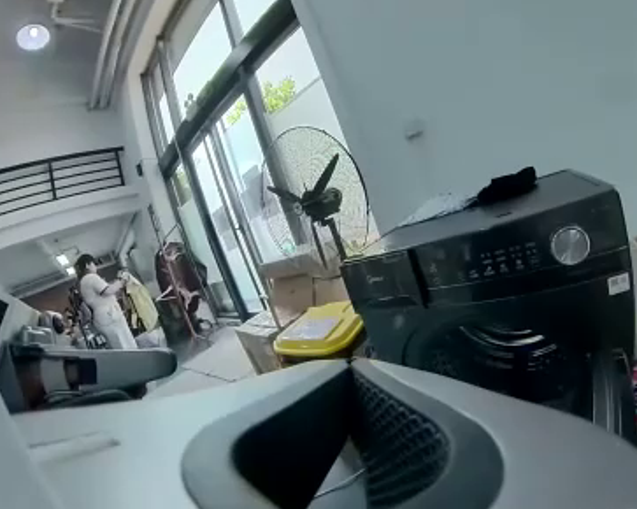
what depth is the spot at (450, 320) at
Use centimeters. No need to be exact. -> The depth is 50cm.
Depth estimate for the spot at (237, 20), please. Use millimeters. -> Approximately 2150mm.
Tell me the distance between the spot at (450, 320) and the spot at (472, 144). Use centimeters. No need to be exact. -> Best guess: 90cm.
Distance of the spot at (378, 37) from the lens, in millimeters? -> Close to 1094mm.
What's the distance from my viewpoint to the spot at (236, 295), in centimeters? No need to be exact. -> That's 358cm.
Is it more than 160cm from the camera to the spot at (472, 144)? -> No
